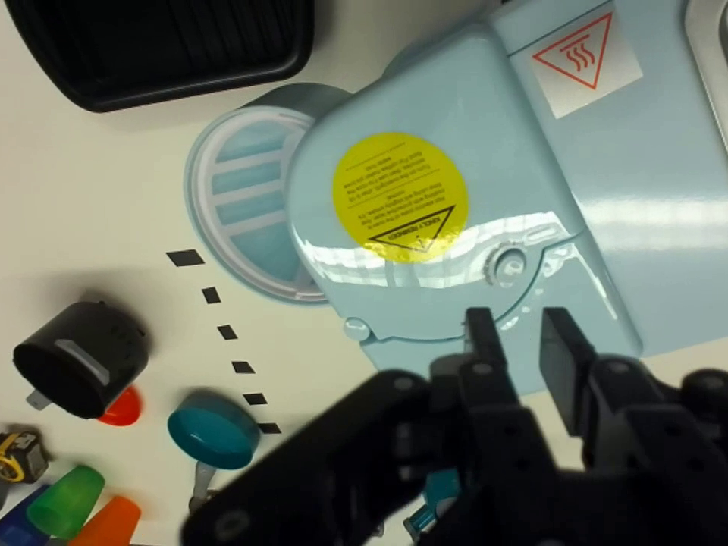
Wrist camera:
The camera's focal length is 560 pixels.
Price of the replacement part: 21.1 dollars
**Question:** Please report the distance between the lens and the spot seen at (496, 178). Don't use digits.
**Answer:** Twenty-three centimetres

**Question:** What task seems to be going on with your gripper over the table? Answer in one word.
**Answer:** Manipulation

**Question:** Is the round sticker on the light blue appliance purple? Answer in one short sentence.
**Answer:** No, the round sticker is yellow.

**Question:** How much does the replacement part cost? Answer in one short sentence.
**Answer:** The replacement part costs 21.1 dollars.

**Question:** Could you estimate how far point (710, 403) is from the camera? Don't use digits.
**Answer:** Eleven centimetres

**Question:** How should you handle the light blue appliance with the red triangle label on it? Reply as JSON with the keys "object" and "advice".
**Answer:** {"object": "light blue appliance", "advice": "Treat its surfaces as possibly hot, and touch it gently and only where needed."}

